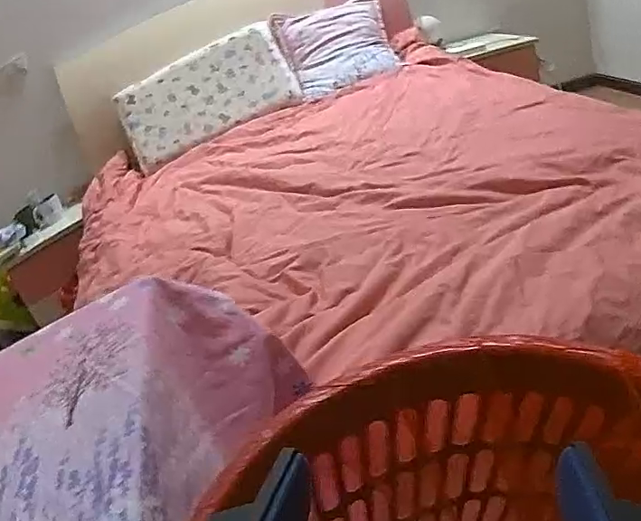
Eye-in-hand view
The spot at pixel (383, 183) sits 4.0 feet from the camera.
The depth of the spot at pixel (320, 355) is 2.5 feet.
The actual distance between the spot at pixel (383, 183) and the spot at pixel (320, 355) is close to 1.9 feet.
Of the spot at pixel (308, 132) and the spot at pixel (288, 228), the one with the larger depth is the spot at pixel (308, 132).
